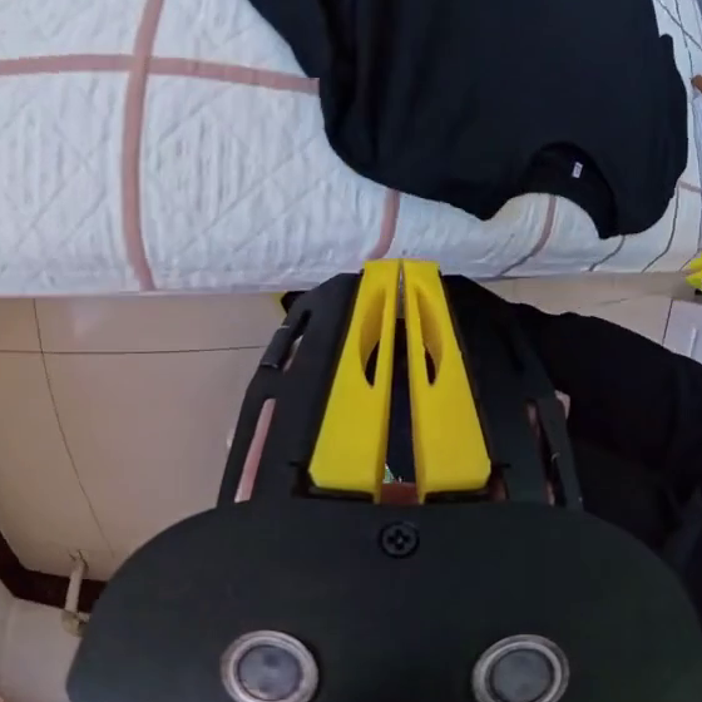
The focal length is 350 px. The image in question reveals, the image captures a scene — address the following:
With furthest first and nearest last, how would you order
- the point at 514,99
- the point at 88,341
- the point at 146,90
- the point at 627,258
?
the point at 88,341
the point at 627,258
the point at 514,99
the point at 146,90

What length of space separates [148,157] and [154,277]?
0.337 feet

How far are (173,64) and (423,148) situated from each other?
21.3cm

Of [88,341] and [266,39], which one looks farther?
[88,341]

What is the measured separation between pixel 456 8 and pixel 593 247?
1.234 feet

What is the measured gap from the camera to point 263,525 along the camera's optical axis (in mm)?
58

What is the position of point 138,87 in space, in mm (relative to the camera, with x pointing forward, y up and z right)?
(180, 177, -162)

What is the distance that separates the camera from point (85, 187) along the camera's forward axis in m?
0.201

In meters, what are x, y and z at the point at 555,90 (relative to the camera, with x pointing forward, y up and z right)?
(0.275, 0.280, 0.230)

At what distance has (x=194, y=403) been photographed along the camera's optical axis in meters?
0.970

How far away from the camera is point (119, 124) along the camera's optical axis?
188mm

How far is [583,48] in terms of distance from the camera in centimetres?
26.8

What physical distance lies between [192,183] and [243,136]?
0.053 m

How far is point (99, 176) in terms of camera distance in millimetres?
201

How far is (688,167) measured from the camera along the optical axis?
419 millimetres

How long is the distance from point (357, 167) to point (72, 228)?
235 mm

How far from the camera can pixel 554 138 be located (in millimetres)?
294

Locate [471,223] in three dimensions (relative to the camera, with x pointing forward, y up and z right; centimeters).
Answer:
(32.1, 12.4, 12.1)

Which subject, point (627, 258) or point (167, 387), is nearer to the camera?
point (627, 258)

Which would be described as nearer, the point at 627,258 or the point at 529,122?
the point at 529,122

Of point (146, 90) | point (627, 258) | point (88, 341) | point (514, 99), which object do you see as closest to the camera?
point (146, 90)

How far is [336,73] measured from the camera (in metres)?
0.204

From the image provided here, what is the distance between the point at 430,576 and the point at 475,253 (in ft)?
1.180
